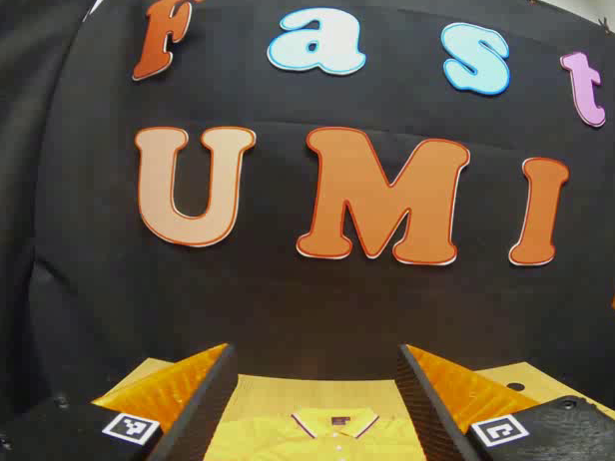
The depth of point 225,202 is 65.7cm.
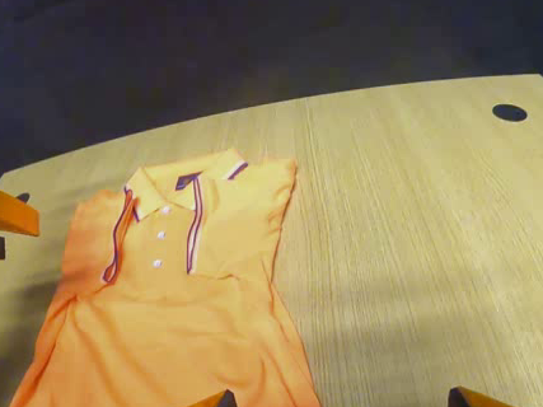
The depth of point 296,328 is 32.0cm.
